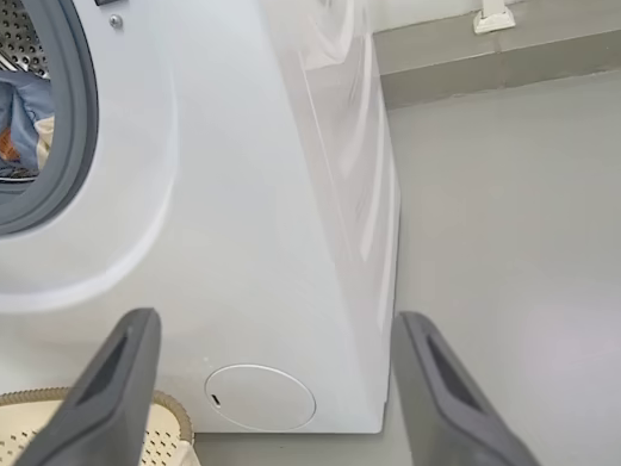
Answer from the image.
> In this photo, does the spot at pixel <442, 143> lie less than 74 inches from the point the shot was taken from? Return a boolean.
True
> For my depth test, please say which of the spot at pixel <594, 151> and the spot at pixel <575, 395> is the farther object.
The spot at pixel <594, 151>.
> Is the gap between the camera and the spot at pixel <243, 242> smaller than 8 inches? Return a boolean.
False
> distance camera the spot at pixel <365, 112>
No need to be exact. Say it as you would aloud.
Twenty-three inches.
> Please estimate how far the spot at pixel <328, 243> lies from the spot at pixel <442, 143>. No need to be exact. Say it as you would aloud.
Twenty-four inches.
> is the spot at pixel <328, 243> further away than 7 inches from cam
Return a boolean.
True
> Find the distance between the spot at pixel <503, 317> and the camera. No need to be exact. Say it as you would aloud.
Twenty-five inches.
